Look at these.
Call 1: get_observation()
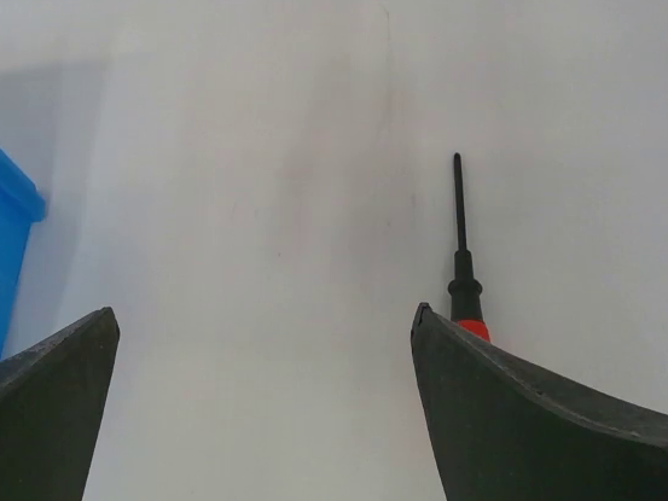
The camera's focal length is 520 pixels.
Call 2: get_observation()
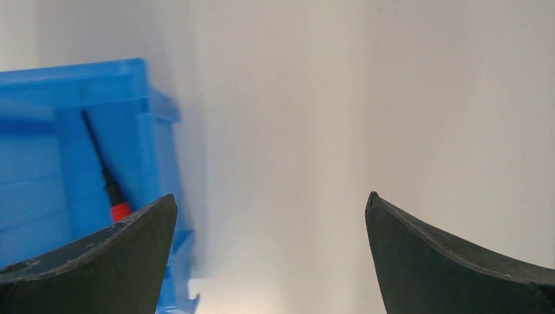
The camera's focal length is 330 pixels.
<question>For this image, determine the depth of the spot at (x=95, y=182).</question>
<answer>It's roughly 36.6 cm from the lens.</answer>
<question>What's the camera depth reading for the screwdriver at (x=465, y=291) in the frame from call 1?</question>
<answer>Maybe 26.9 cm.</answer>
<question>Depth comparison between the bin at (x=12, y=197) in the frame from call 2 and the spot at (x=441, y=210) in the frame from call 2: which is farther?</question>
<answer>The more distant is the spot at (x=441, y=210) in the frame from call 2.</answer>
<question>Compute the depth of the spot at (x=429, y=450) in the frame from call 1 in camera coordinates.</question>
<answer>The camera is 24.7 cm from the spot at (x=429, y=450) in the frame from call 1.</answer>
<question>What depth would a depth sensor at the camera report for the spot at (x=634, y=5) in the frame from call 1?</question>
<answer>That's 37.2 cm.</answer>
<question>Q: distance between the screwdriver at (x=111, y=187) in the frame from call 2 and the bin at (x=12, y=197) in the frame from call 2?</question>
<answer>9.0 cm</answer>
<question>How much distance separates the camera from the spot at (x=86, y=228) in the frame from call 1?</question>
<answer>Close to 31.8 cm.</answer>
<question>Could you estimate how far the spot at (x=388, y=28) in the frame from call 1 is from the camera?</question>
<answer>Its depth is about 38.1 cm.</answer>
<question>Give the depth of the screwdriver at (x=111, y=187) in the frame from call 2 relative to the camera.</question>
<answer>Roughly 36.2 cm from the viewpoint.</answer>
